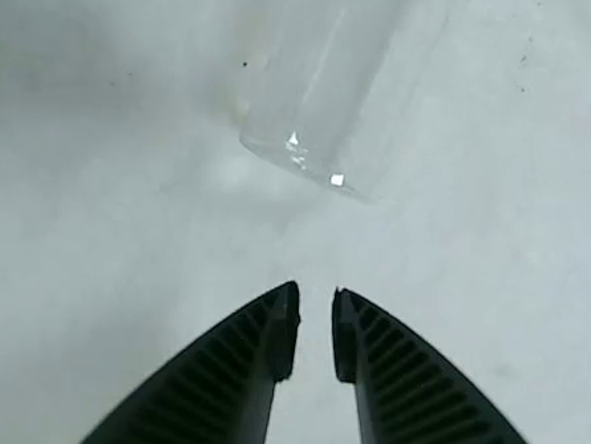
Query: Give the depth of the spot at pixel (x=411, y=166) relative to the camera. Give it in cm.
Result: 19.6 cm.
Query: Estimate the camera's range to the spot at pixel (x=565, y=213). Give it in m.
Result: 0.208 m.
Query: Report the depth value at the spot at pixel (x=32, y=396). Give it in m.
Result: 0.195 m.
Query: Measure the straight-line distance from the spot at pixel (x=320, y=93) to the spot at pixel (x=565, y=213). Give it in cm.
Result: 9.8 cm.
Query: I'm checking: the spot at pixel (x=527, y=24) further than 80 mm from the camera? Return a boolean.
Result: True
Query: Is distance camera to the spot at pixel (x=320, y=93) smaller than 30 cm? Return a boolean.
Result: True
